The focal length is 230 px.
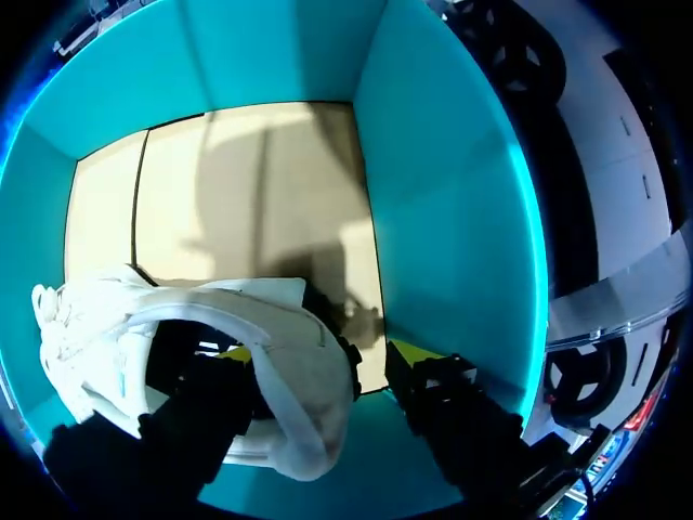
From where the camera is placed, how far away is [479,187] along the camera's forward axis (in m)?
0.070

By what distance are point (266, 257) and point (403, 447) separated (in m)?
0.162

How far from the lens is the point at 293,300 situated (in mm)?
147

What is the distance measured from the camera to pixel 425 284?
0.117m

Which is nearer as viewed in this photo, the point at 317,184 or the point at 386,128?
the point at 386,128

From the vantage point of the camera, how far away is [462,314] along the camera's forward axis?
0.282 feet

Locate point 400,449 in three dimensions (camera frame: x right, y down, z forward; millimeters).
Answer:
(36, 113, 97)

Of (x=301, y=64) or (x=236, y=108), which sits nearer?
(x=301, y=64)

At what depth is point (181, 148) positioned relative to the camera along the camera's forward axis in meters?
0.155

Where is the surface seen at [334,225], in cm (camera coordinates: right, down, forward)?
(-0.4, -2.5, 17.7)

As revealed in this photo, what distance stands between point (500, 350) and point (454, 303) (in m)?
0.033

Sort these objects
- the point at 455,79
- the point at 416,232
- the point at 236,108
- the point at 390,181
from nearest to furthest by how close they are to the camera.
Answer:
the point at 455,79
the point at 416,232
the point at 390,181
the point at 236,108

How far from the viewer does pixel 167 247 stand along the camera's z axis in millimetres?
150

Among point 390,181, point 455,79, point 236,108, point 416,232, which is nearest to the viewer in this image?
point 455,79

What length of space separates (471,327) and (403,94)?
0.126 metres

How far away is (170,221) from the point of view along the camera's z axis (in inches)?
5.97

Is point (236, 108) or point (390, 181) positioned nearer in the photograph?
point (390, 181)

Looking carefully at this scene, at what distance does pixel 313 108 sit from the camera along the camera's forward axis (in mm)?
180

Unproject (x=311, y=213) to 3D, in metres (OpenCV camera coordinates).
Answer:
(-0.021, -0.035, 0.175)

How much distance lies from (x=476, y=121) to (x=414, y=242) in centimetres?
7.5

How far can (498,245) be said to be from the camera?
0.211 ft

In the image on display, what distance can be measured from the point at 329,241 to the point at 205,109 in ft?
0.575

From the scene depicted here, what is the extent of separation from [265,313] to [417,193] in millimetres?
95
